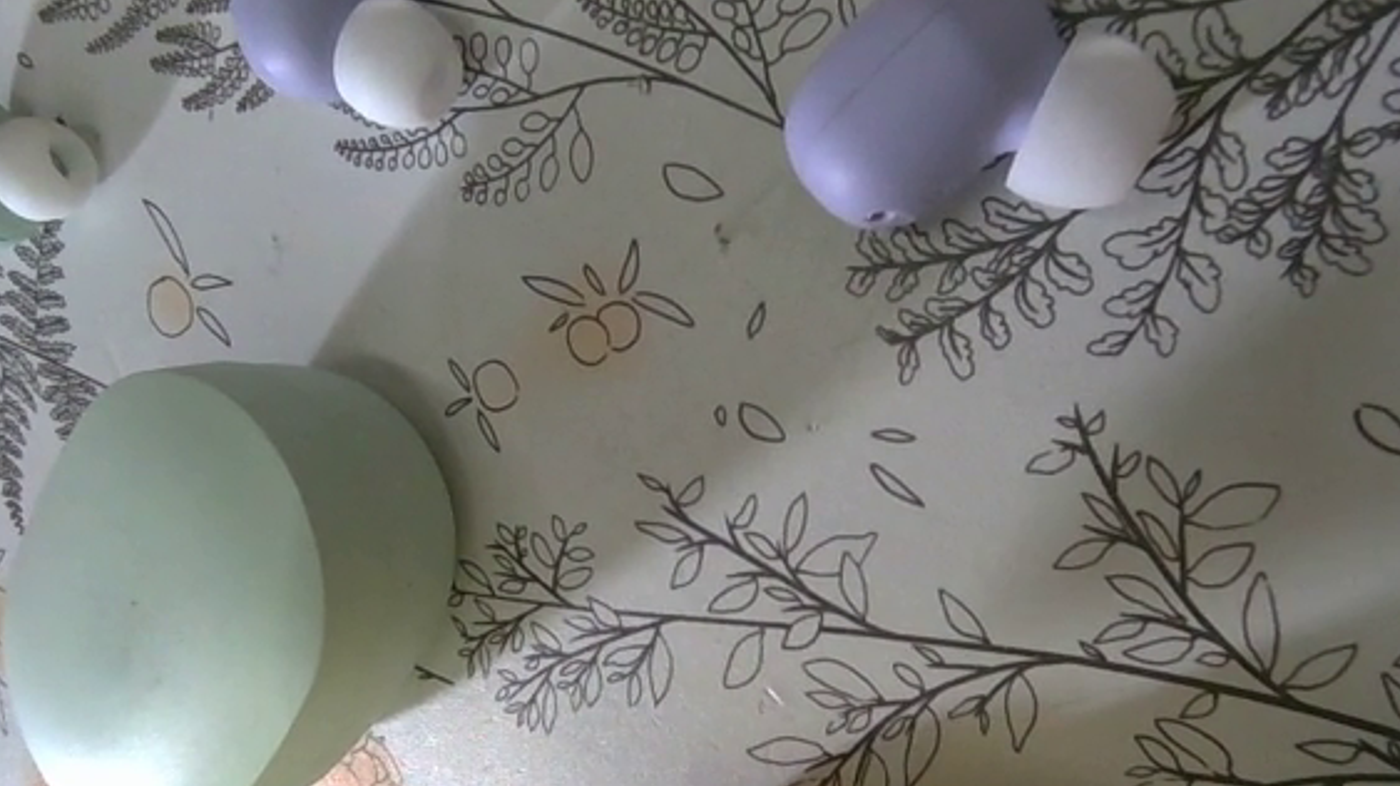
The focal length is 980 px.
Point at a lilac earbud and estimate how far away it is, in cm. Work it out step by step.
Location: (953, 73)
Endpoints: (838, 36), (1102, 205)
Apparent span = sqrt((1102 - 838)^2 + (205 - 36)^2) = 313 px
True span: about 2.3 cm
Distance from the camera = focal length * true span / apparent span = 980 * 2.3 / 313 = 7.2 cm
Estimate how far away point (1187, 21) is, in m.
0.073
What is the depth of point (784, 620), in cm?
9.5
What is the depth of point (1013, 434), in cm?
8.3
